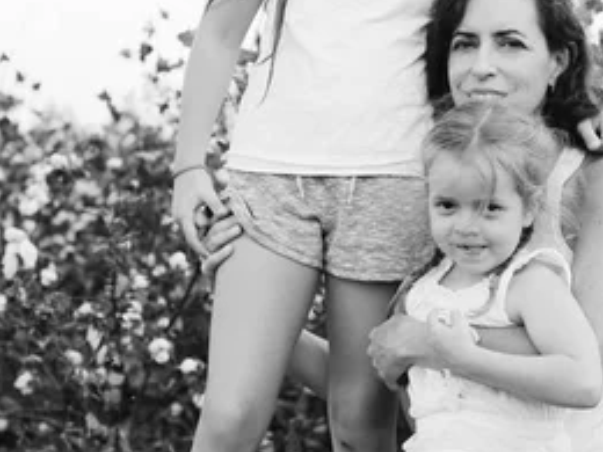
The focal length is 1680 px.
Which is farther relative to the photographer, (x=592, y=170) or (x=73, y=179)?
(x=73, y=179)

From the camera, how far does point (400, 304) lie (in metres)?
2.78

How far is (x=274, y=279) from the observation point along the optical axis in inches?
115

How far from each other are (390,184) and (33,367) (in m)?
1.70

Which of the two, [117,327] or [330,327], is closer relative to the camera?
[330,327]

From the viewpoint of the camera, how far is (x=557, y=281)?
100 inches

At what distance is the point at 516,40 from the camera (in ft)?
9.08

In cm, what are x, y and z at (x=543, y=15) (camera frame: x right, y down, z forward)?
(40, -35, 278)

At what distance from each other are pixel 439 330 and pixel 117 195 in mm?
2048

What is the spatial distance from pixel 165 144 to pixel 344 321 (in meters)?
1.70

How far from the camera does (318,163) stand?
2866mm

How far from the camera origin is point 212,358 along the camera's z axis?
3023 mm

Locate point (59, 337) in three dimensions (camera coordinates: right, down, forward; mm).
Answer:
(-600, 275, 4163)

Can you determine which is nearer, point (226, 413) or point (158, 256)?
point (226, 413)

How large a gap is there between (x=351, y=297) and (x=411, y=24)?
487 mm

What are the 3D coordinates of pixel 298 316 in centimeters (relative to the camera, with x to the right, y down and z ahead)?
(-1, 16, 297)

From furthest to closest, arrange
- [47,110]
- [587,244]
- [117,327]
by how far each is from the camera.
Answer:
[47,110], [117,327], [587,244]

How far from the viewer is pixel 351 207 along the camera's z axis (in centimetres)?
287

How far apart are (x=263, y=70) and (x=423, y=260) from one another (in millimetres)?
444

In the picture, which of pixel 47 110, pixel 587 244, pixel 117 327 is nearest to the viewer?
pixel 587 244

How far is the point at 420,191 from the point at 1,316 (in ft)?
5.48

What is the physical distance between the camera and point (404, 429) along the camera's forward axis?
387 centimetres

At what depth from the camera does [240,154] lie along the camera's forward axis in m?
2.97
